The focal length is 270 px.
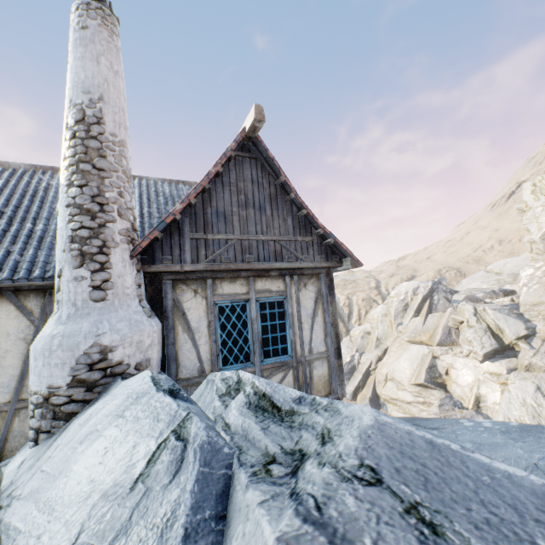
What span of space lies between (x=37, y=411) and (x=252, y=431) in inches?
125

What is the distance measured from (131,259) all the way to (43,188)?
372 centimetres

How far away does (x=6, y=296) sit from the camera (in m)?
4.48

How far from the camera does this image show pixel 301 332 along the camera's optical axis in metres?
5.97

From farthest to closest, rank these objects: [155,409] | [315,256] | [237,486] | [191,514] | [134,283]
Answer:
1. [315,256]
2. [134,283]
3. [155,409]
4. [237,486]
5. [191,514]

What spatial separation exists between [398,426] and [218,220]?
452cm

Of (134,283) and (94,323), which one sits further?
(134,283)

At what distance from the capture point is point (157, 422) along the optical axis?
2291 mm

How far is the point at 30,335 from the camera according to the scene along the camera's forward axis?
4.55 metres

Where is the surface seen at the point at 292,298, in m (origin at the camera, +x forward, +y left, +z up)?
(6.03, -0.44, -0.57)

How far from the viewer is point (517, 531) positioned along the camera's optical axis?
4.46ft

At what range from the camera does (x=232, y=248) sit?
5.41 meters

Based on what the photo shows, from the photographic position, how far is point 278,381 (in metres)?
5.62

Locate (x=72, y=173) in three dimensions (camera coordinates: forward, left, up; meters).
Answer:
(4.13, 3.03, 1.50)

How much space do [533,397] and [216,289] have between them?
2277cm

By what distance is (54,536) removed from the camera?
6.20ft

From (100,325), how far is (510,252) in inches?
2325

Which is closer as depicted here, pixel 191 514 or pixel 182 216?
pixel 191 514

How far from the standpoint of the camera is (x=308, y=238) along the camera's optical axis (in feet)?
20.3

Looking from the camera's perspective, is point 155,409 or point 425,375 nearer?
point 155,409

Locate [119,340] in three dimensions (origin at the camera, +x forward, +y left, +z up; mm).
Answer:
(3803, 2133, -945)

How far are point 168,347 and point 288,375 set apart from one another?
2513 mm

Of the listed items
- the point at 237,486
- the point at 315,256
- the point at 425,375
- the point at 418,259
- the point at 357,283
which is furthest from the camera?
the point at 418,259
